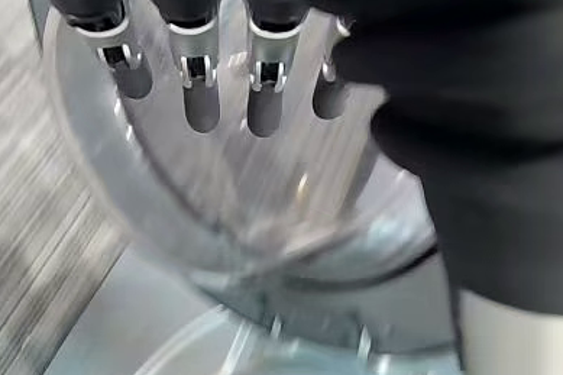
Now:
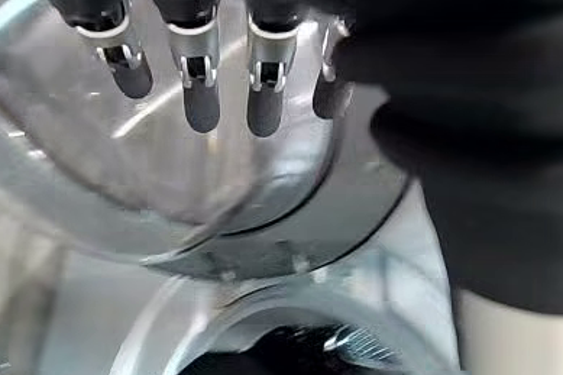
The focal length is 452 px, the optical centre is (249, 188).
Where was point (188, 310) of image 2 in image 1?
[221, 353]
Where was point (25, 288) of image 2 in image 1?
[74, 273]
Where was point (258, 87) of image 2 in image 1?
on the gripper
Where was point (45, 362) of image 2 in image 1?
[63, 352]
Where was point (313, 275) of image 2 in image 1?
[372, 361]
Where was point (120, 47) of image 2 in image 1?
on the gripper
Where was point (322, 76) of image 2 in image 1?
on the gripper
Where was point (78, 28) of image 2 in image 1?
on the gripper
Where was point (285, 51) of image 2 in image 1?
on the gripper
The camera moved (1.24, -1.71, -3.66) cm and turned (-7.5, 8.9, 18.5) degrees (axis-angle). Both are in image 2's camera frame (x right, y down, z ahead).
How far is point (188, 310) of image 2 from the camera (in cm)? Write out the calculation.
Same point in image 1: (221, 353)
Lens distortion: small
Without the rotation = (221, 353) rotated by (7.5, -8.9, -18.5) degrees = (197, 303)
Parallax in x = 197 - 188 = 9 px, too small to triangulate
Estimated depth ≈ 49.4 cm
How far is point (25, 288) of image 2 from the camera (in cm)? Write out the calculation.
Same point in image 1: (74, 273)
Lens distortion: small
Without the rotation = (74, 273) rotated by (7.5, -8.9, -18.5) degrees = (24, 282)
Parallax in y = 282 - 288 = -6 px, too small to triangulate
Estimated depth ≈ 62.4 cm
